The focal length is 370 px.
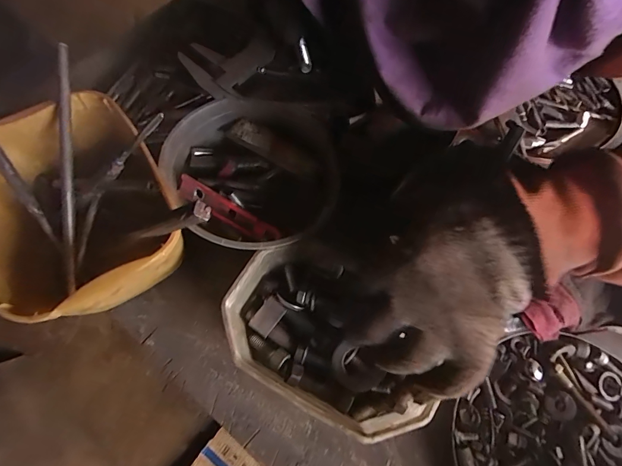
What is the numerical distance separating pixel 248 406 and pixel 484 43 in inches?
13.01

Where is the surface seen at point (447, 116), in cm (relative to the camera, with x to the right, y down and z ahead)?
(10.3, -8.8, 26.8)

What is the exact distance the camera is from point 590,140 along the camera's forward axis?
417 mm

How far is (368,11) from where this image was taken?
0.790 ft

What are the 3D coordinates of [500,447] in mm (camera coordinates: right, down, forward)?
(157, 178, 297)

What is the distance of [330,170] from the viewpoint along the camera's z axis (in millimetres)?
352

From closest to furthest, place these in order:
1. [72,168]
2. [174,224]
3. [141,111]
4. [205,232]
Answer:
1. [174,224]
2. [205,232]
3. [72,168]
4. [141,111]

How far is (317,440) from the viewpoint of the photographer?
1.034 feet

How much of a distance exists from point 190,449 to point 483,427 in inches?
33.58

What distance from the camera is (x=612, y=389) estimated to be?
1.005 ft

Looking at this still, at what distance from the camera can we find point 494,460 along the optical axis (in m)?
0.294

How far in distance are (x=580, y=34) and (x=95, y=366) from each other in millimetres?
1159

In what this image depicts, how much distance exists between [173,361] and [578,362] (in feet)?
1.201

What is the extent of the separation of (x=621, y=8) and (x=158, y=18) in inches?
20.62

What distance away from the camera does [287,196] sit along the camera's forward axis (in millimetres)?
377

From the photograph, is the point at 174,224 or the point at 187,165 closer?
the point at 174,224

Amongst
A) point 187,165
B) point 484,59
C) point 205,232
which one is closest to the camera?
point 484,59

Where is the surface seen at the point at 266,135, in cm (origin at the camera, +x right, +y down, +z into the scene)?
(-4.6, -10.2, 38.2)

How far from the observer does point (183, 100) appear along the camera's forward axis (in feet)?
1.489

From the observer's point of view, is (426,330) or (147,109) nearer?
(426,330)

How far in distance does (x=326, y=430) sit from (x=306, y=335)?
8.1 centimetres

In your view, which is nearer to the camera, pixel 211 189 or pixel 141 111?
pixel 211 189

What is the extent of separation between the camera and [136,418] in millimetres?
984
